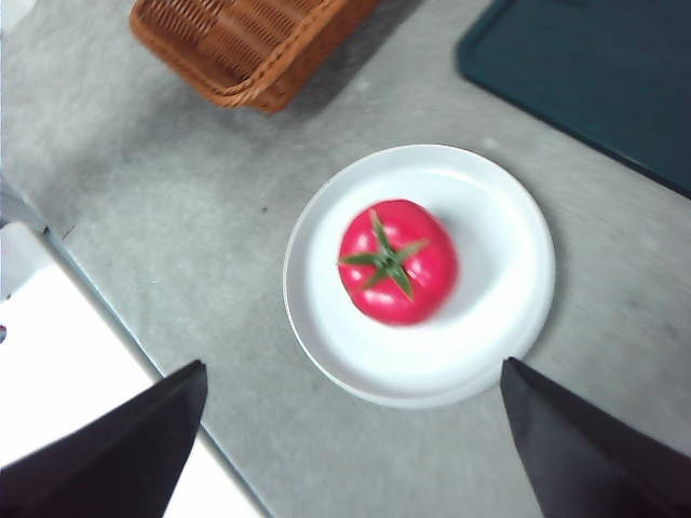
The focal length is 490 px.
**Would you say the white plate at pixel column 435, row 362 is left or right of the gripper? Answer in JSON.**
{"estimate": "right"}

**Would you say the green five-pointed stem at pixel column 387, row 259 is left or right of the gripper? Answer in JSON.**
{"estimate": "right"}

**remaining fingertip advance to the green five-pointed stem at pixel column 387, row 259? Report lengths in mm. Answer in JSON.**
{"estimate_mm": 166}

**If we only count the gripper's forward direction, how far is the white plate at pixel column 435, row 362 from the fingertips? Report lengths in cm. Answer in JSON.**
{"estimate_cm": 17.0}

